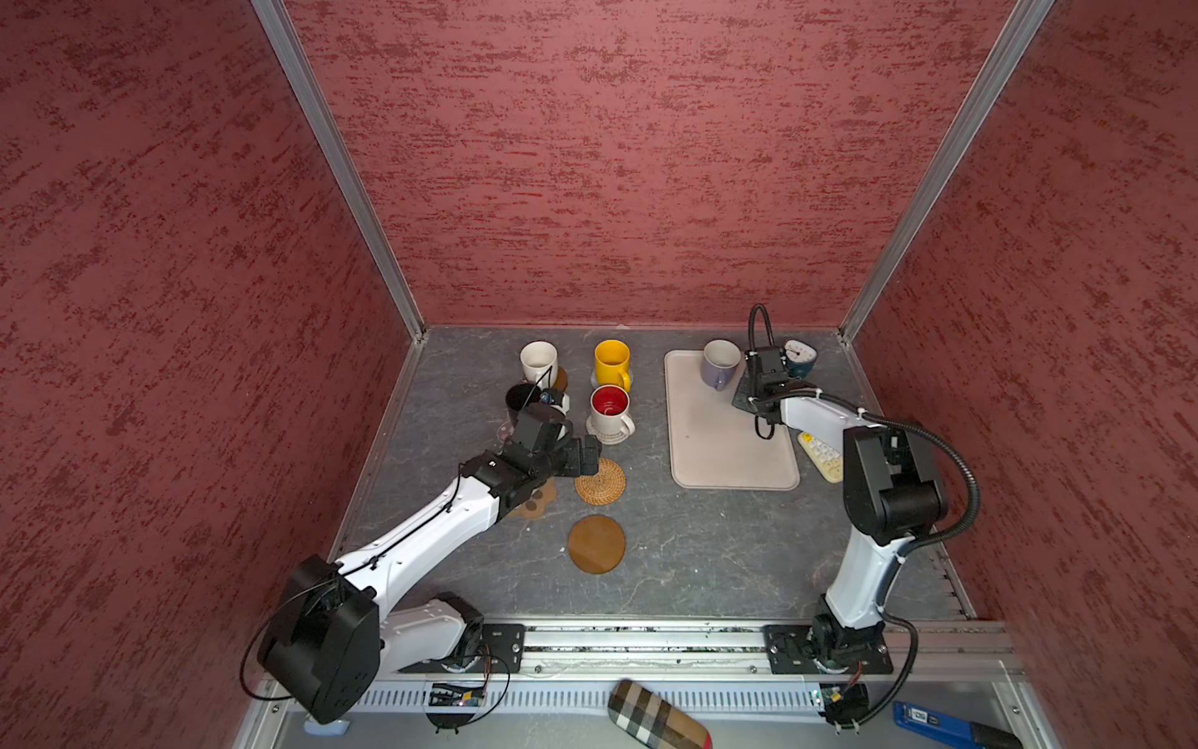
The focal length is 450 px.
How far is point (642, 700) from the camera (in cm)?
68.9
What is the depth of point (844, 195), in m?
0.964
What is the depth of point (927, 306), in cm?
97.3
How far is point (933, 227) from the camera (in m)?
0.955
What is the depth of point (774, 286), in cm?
115.8
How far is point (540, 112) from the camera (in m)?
0.834
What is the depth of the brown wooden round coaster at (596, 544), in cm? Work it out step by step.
Edge pixels: (574, 522), (618, 565)
Actual size ≈ 11.5 cm
Size in pixels = √((618 - 574)² + (565 - 522)²) = 62 px
Distance = focal length · actual size / size in pixels = 450 · 11.5 / 62 = 83.5 cm
